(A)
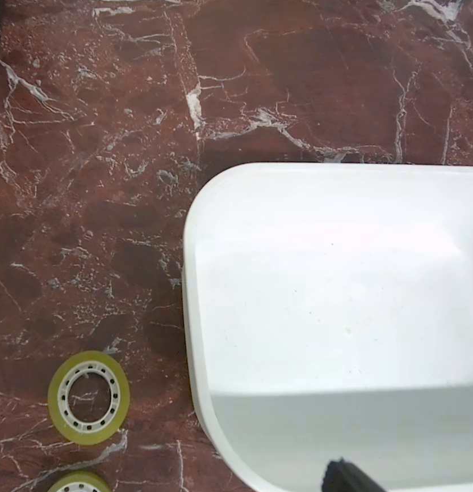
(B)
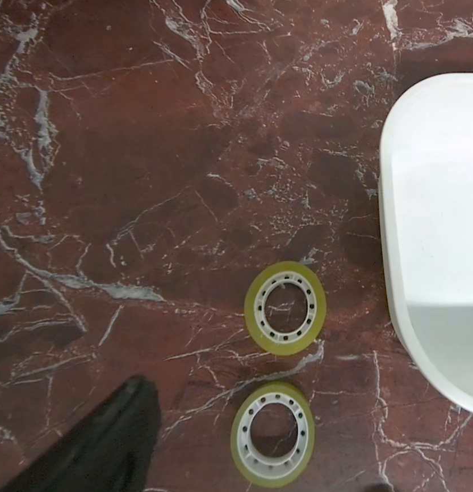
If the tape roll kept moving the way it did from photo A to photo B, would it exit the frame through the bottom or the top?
the top
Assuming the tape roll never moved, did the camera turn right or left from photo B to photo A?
right
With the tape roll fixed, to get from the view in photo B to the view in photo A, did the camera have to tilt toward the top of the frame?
yes
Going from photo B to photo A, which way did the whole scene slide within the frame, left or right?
left
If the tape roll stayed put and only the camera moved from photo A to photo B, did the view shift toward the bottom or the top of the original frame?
the bottom
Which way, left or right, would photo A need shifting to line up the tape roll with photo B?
right
